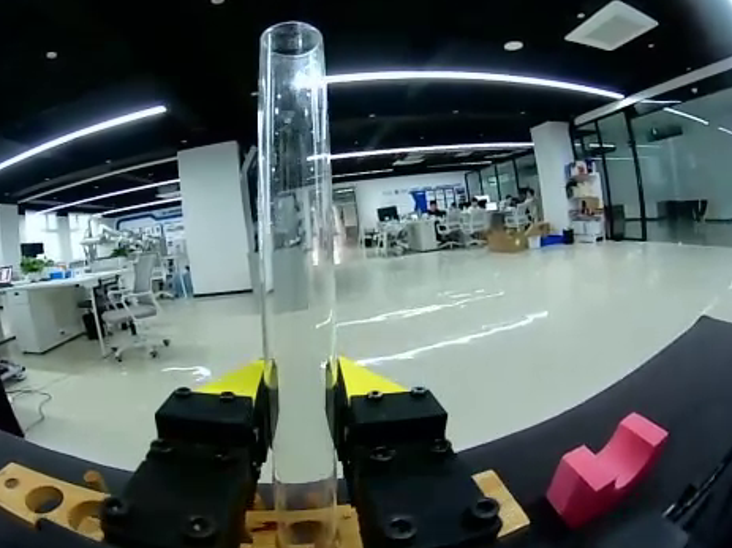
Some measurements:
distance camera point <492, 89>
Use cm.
about 416.4 cm
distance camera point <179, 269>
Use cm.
about 461.2 cm
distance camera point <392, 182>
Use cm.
about 530.9 cm
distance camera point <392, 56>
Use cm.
about 318.6 cm
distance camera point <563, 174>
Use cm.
about 518.5 cm
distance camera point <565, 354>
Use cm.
about 187.5 cm
